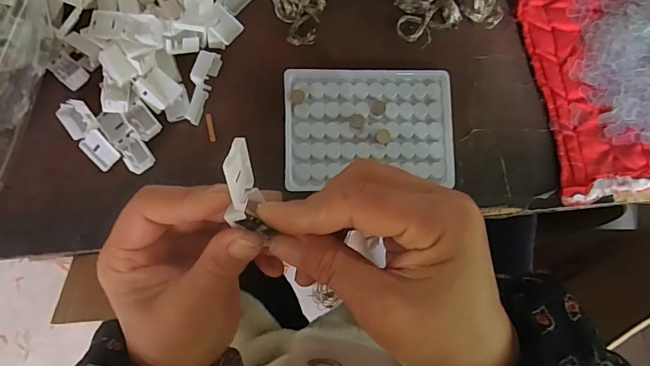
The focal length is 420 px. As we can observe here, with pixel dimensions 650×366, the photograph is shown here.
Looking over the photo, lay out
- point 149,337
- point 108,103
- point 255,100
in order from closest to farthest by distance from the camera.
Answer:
point 149,337, point 108,103, point 255,100

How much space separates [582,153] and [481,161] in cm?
8.0

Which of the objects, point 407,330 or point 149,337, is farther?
point 149,337

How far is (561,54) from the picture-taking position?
1.147 ft

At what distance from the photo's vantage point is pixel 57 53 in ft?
1.045

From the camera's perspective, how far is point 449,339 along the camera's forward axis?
177 mm

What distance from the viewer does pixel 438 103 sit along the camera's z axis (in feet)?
1.105

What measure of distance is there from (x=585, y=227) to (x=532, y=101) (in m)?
0.612

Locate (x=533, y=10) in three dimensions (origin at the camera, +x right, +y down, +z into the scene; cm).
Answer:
(17.3, -14.2, 35.0)

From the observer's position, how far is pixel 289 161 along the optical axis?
0.319 m

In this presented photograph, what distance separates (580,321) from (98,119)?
1.101 feet

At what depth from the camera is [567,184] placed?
1.112 ft

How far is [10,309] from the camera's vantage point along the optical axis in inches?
41.65

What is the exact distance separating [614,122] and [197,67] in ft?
1.102

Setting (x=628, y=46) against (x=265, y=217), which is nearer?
(x=265, y=217)

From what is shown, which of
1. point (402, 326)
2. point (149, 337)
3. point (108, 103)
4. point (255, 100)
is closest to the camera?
point (402, 326)

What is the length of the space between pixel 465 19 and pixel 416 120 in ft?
0.308

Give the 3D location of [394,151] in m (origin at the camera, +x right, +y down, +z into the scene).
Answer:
(0.054, -0.024, 0.329)

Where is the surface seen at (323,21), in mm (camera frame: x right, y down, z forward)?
(-1, -131, 344)

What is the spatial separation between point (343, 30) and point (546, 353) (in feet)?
0.881

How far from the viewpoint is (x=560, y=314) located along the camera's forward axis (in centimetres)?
20.0

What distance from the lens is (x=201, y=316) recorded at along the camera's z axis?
0.686 feet

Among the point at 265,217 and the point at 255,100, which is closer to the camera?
the point at 265,217
